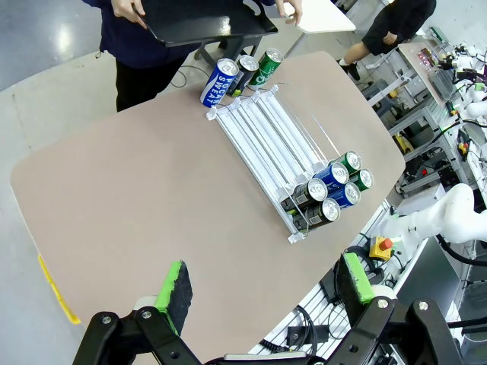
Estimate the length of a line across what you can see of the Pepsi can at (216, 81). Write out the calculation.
Physical span ≈ 4.6 cm
Edges: (209, 78), (227, 87)
Apparent span = √((227 - 209)² + (87 - 78)²) = 20 px
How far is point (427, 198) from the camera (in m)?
1.952
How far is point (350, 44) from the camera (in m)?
3.060
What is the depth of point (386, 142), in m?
0.990
